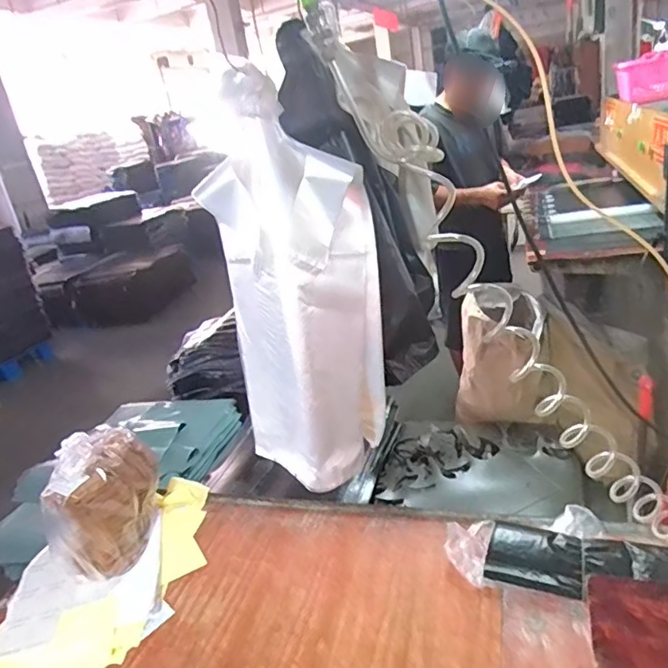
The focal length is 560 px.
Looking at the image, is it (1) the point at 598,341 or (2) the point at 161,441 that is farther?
(2) the point at 161,441

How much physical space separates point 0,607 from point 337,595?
0.654m

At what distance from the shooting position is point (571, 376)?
2099 mm

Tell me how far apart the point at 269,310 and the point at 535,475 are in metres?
1.450

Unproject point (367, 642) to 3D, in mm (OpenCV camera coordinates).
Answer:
(52, 483, 868)

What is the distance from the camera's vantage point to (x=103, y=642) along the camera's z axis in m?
0.940

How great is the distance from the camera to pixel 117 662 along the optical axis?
3.018 ft

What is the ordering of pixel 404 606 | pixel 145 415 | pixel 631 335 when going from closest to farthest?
pixel 404 606
pixel 631 335
pixel 145 415

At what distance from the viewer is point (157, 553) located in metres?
1.113

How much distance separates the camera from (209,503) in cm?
124.6

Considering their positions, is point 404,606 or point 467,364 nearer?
point 404,606

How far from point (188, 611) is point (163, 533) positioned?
216 millimetres

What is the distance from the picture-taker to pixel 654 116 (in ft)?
6.157

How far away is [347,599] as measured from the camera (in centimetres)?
95.4

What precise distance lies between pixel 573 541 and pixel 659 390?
1078 millimetres

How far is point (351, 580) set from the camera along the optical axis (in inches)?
39.20

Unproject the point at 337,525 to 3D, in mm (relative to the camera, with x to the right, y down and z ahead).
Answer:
(7, 391, 1136)

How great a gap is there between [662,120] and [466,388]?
114.1 centimetres

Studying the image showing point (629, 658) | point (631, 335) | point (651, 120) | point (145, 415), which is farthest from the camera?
point (145, 415)

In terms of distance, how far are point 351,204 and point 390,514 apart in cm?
67.0

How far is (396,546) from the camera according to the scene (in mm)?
1050

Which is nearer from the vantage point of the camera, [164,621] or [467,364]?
[164,621]

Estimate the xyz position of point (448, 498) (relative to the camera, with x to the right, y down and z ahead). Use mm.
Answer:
(382, 545, 1846)
